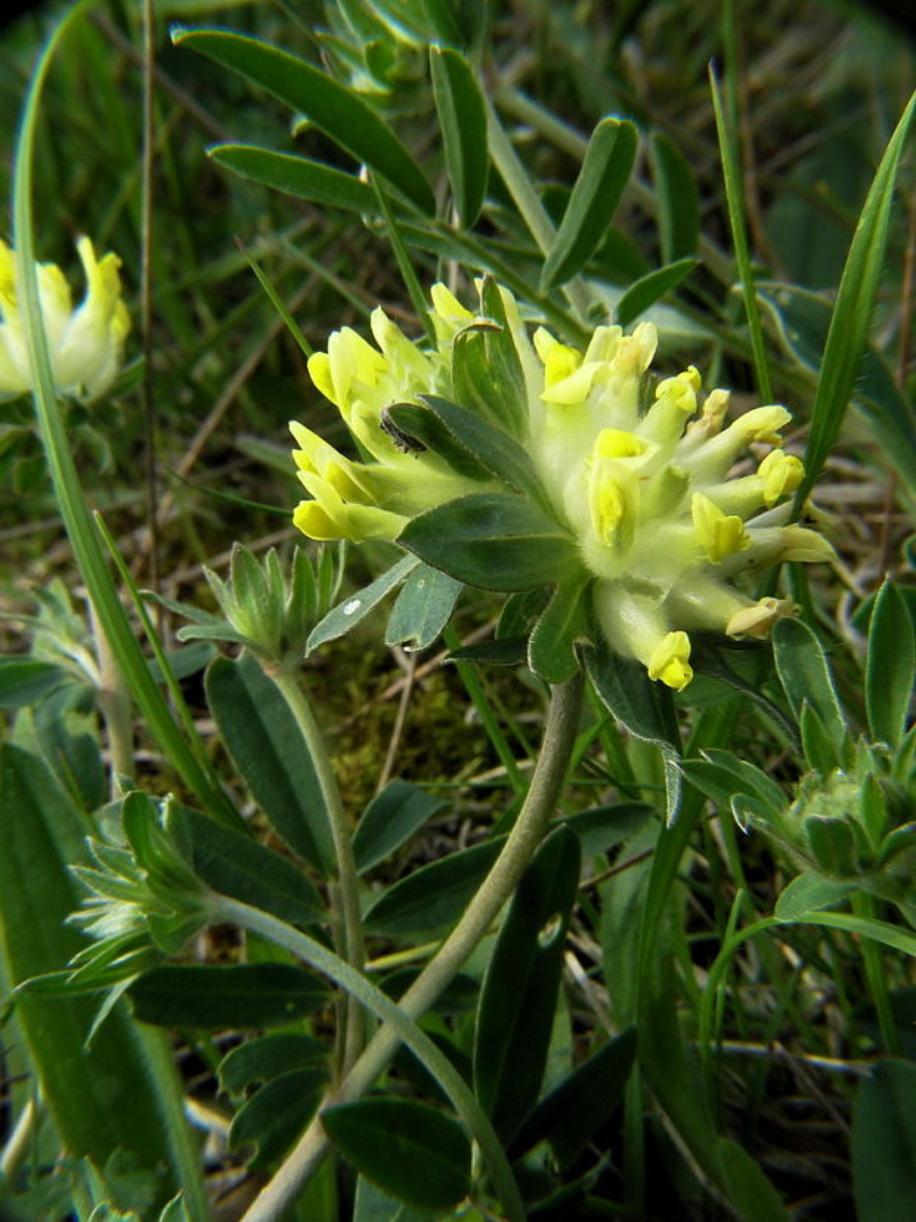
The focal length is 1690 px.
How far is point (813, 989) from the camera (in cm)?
15.0
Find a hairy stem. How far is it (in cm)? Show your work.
Pixel: (340, 854)
Edge pixels: (290, 671), (346, 1073)
Apparent span = sqrt((346 - 290)^2 + (1073 - 671)^2) = 406 px
Actual span ≈ 3.2 cm
Depth = focal length * actual span / apparent span = 1690 * 3.2 / 406 = 13.3 cm
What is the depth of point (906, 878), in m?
0.113
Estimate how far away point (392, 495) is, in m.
0.117
